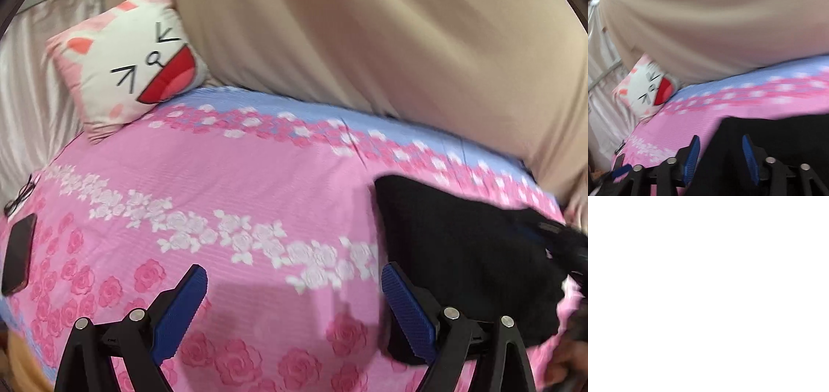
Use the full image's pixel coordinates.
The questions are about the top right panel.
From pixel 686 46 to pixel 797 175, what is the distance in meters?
0.549

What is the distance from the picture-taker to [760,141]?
6.83 inches

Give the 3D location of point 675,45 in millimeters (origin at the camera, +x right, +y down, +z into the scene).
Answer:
(-159, -246, 524)

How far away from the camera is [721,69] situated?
50.7cm

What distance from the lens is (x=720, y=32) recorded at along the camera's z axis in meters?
0.353

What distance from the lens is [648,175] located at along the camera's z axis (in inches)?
2.47

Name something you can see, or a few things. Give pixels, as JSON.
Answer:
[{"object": "pants", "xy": [790, 147]}]

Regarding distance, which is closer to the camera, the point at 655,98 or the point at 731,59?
the point at 731,59

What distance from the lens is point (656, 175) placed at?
64 millimetres

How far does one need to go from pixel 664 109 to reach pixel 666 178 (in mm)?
593

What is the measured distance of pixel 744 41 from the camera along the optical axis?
0.352 meters

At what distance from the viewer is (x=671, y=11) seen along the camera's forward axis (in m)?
0.357

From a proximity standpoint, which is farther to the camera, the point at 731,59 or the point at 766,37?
the point at 731,59

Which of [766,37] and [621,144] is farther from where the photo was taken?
[621,144]

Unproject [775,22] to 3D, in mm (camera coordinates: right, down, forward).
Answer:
(181, -219, 255)

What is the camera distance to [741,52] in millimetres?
401

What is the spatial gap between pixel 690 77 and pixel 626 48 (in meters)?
0.534

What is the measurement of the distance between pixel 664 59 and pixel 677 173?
66.5cm
